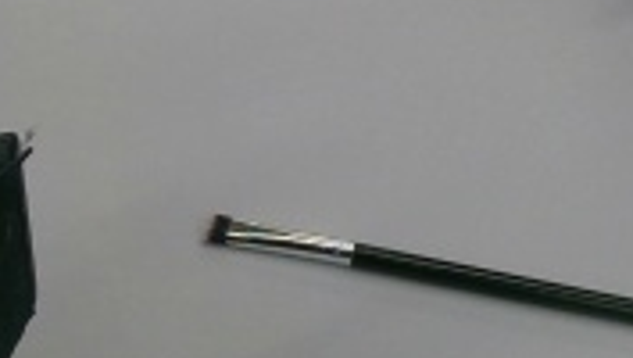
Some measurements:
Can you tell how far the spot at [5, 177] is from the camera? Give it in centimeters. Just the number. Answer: 8.6
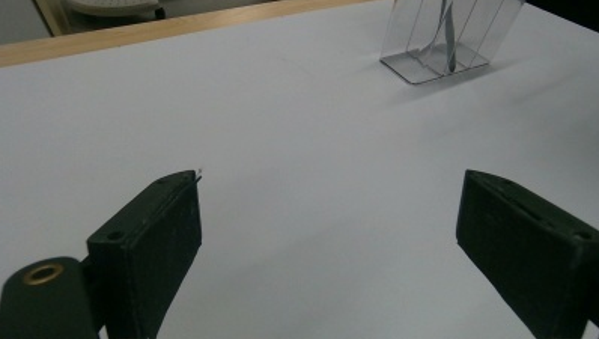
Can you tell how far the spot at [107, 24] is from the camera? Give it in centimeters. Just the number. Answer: 160.0
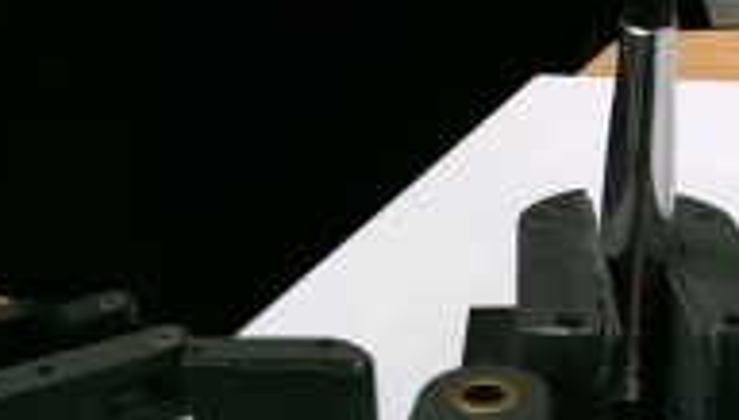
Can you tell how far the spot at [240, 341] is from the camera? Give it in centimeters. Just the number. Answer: 19.1
